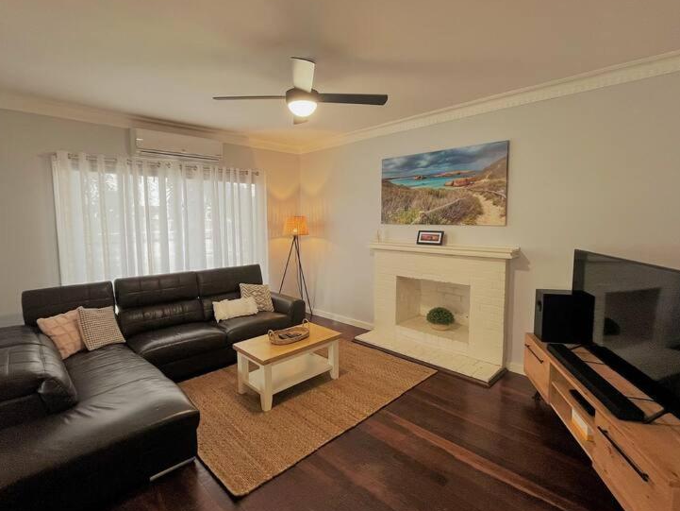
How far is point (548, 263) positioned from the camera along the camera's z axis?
10.2ft

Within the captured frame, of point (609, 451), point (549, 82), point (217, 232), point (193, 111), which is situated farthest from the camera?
point (217, 232)

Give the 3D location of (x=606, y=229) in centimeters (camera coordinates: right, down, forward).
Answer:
(214, -22, 280)

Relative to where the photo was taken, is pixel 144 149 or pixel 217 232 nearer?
pixel 144 149

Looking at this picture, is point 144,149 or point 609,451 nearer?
point 609,451

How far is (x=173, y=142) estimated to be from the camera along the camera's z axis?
3.81 meters

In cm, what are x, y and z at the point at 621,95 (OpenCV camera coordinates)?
(215, -122, 264)

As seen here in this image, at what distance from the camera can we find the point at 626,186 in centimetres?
269

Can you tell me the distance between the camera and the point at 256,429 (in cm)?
243

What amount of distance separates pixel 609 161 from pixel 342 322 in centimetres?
349

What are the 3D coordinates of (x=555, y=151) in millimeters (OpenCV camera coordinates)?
(1879, -908, 3010)

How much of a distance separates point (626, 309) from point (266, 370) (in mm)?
2427

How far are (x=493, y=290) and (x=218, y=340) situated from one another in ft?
8.89

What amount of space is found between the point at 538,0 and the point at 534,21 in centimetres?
21

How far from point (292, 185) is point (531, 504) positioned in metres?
4.54

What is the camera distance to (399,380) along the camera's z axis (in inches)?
124

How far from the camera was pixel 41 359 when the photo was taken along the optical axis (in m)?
2.09

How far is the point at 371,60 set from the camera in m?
2.39

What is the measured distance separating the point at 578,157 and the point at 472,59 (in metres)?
1.30

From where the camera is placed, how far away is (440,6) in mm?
1786

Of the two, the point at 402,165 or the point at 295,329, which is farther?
the point at 402,165

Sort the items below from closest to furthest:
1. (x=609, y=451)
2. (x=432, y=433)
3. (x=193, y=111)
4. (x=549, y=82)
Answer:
(x=609, y=451) → (x=432, y=433) → (x=549, y=82) → (x=193, y=111)

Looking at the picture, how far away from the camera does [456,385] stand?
307cm
